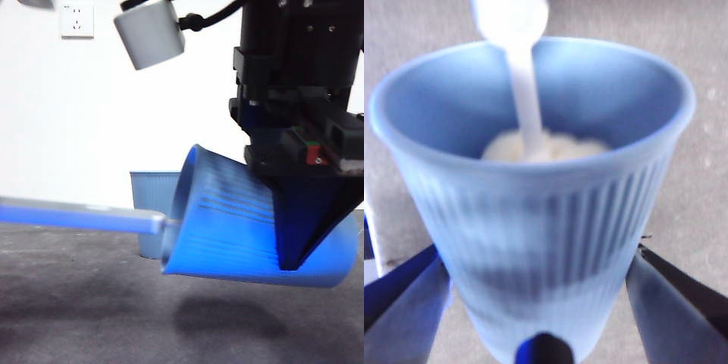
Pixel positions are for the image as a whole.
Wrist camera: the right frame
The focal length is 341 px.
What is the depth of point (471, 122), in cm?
11.7
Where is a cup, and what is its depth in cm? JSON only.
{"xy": [533, 205], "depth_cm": 6.5}
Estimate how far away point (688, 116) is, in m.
0.08
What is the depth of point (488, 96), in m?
0.12
